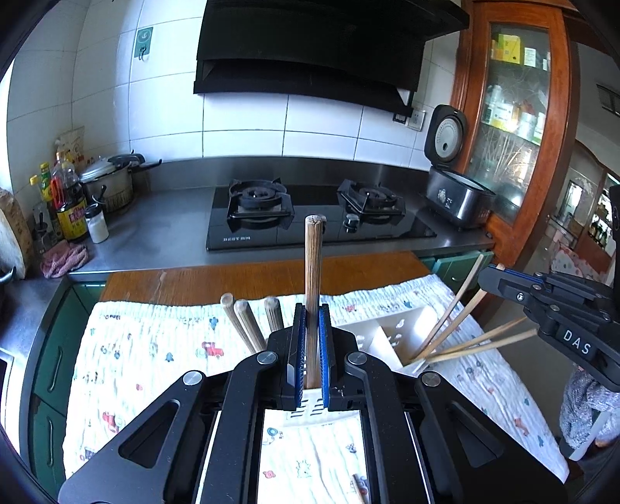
How distant is the point at (309, 454) from the point at (359, 337)?
A. 6.5 inches B. 10.7 inches

A

what depth is the point at (309, 454) at
A. 5.4 inches B. 2.3 inches C. 8.3 inches D. 3.5 inches

C

From this vantage point, how far off is the point at (354, 141)?
A. 20.2 inches B. 38.4 inches C. 138.8 inches D. 73.0 inches

B

At what distance from the camera does the point at (264, 163) appear?
A. 35.7 inches B. 23.4 inches

A

Find the real distance, not the image one, between the point at (163, 411) and the point at (286, 201).
A. 47.6 inches B. 27.9 inches

B

Can you see whether the point at (300, 87) or the point at (359, 337) is farther from the camera?
A. the point at (359, 337) B. the point at (300, 87)

B

Of the point at (286, 201) and the point at (163, 411), which one is farther from the camera?
A. the point at (286, 201) B. the point at (163, 411)

A

